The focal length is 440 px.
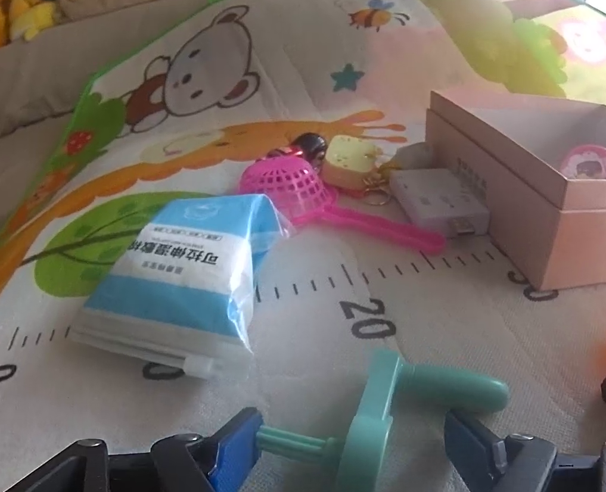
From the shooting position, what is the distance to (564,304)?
21.5 centimetres

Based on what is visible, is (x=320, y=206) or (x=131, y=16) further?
(x=131, y=16)

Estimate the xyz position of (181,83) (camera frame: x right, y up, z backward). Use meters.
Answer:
(-0.207, 0.276, -0.699)

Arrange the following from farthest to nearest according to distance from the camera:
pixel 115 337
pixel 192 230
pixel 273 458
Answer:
1. pixel 192 230
2. pixel 115 337
3. pixel 273 458

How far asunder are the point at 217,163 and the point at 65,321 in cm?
22.0

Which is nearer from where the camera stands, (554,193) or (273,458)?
(273,458)

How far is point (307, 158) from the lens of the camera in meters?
0.367

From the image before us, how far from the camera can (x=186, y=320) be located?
0.591ft

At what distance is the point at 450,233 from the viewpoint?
27.5 centimetres

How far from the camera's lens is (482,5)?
21.41 inches

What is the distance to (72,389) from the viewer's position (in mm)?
187

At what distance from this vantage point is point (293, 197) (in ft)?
0.986

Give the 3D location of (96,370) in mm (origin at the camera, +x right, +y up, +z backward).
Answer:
(-104, -58, -198)

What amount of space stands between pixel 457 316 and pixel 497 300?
28 millimetres

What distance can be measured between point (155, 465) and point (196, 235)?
0.138 m

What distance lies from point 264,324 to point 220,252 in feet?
0.148

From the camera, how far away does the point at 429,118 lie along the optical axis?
1.195ft

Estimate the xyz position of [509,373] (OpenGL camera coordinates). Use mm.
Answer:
(93, -56, -179)

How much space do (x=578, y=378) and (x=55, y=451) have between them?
23.8 centimetres

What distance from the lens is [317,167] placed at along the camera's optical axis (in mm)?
368

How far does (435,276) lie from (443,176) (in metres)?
0.108

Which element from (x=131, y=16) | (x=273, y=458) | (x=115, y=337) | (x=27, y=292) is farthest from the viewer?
(x=131, y=16)

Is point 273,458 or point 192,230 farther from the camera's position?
point 192,230
